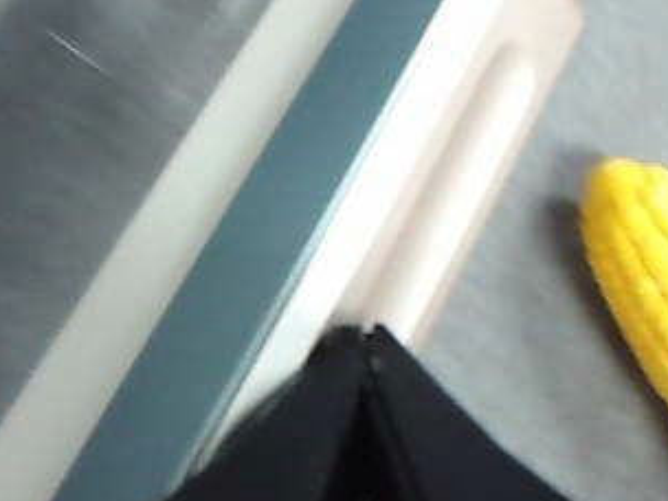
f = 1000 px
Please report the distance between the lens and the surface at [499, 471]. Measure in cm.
9.3 centimetres.

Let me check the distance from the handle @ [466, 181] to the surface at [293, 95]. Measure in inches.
1.2 inches.

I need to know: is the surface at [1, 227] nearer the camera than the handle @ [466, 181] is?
No.

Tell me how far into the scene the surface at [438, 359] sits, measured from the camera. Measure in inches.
10.9 inches.

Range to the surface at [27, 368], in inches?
10.4 inches.

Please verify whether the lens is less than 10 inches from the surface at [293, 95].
Yes.

